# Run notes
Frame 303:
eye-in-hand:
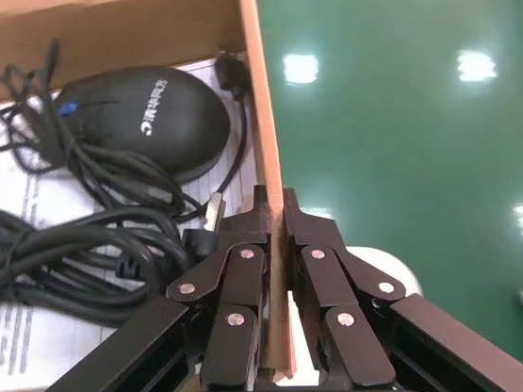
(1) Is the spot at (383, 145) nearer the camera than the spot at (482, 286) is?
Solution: No
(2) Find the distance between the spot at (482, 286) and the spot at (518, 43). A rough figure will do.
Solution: They're about 3 feet apart.
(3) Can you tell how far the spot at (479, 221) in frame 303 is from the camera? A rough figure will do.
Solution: Depth: 4 feet.
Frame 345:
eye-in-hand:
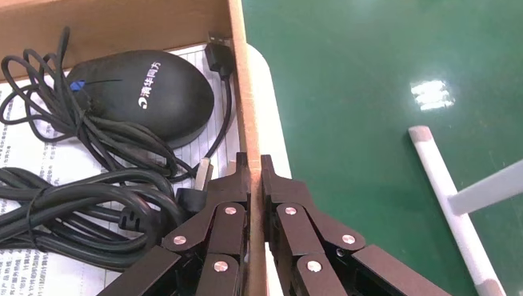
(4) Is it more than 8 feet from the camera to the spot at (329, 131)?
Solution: No
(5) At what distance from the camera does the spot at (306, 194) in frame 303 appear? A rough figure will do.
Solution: Maybe 4 feet.
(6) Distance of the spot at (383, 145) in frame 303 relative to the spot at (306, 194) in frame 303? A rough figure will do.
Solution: Roughly 1 foot.
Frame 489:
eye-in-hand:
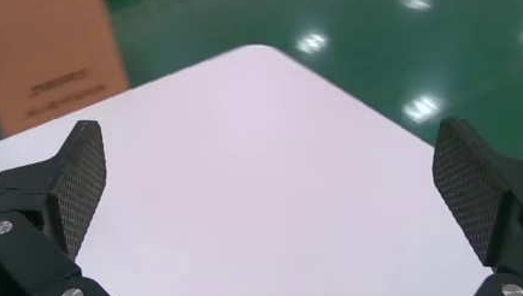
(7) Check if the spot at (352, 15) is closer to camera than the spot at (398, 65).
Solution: No
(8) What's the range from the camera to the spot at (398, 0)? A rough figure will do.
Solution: 9 feet.
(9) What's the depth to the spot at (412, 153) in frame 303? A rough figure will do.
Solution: That's 4 feet.
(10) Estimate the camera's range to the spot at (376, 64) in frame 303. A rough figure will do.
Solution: Approximately 5 feet.
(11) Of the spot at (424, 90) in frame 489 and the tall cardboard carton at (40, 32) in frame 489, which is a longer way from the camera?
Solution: It's the spot at (424, 90) in frame 489.
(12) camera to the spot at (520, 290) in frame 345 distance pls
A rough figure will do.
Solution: Its depth is about 3 feet.
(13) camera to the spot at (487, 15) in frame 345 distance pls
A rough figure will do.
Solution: Close to 4 feet.
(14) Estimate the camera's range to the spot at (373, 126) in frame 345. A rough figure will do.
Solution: Estimated at 4 feet.
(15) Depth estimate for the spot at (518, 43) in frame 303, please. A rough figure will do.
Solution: About 5 feet.
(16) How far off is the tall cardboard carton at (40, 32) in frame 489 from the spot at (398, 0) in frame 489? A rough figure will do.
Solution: I'd say 6 feet.
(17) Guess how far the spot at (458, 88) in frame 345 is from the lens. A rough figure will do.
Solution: That's 4 feet.
